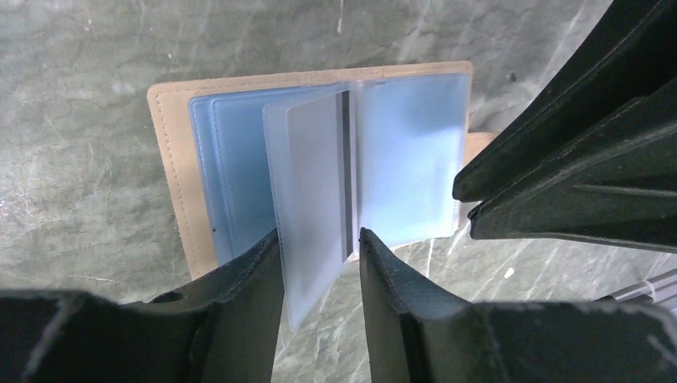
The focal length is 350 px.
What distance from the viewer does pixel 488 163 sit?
0.133 metres

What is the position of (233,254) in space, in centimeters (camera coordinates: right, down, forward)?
(-5.0, 2.9, 16.5)

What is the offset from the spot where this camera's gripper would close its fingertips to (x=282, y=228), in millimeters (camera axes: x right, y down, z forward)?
(-14, -5, -22)

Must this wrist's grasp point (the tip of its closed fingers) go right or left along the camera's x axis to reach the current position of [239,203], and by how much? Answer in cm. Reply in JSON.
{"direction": "left", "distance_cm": 3.8}

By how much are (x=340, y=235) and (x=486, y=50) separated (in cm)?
13.1

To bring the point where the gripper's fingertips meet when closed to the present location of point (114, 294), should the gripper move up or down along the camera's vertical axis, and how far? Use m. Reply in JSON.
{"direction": "down", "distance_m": 0.027}

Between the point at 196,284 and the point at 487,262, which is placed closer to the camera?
the point at 196,284

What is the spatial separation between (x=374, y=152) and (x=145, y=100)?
0.103 metres

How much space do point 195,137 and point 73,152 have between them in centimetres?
4.3

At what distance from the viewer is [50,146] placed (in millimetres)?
121

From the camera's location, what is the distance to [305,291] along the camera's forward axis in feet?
0.502

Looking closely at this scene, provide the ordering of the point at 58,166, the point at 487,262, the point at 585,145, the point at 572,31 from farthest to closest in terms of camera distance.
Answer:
1. the point at 487,262
2. the point at 572,31
3. the point at 58,166
4. the point at 585,145

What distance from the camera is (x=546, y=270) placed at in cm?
30.8

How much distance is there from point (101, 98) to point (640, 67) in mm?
184

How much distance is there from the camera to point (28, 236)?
0.128 m

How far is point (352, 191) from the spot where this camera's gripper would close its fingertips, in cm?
3.6

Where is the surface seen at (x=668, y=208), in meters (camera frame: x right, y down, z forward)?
(0.114, 0.005, 0.118)

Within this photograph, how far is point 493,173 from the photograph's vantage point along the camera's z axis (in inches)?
5.37

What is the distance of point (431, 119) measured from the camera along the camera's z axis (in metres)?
0.185

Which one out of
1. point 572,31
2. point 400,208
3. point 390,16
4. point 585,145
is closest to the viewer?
point 585,145

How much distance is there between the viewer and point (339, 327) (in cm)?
21.8

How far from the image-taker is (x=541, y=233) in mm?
125

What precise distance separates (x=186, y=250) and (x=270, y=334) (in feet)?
0.232

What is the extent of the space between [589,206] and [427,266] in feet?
0.421

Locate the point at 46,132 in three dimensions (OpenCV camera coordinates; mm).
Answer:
(-102, -21, 120)

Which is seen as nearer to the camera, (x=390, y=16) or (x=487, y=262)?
(x=390, y=16)

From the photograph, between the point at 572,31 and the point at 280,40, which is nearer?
the point at 280,40
